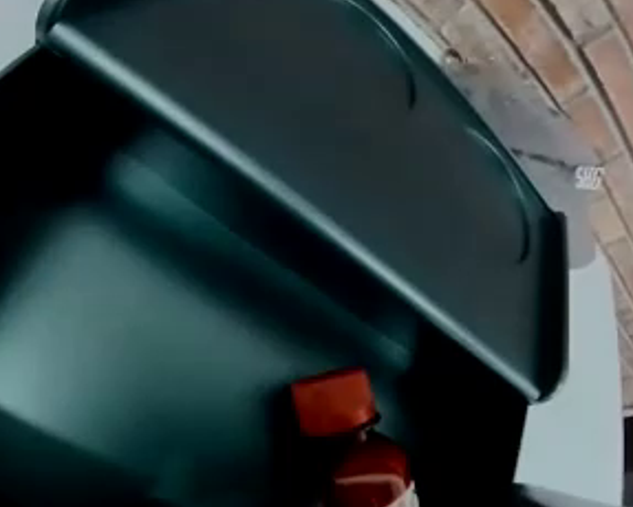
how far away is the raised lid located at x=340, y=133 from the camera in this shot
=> 12.1cm
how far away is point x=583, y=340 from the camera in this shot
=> 33.2cm
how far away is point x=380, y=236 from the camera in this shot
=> 11.2cm
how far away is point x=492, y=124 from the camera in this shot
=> 29.4cm
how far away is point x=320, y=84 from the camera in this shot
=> 12.6cm
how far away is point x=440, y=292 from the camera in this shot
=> 11.7cm
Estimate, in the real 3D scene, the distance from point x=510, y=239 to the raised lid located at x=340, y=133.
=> 10.8cm
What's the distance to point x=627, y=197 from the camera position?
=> 40.1cm
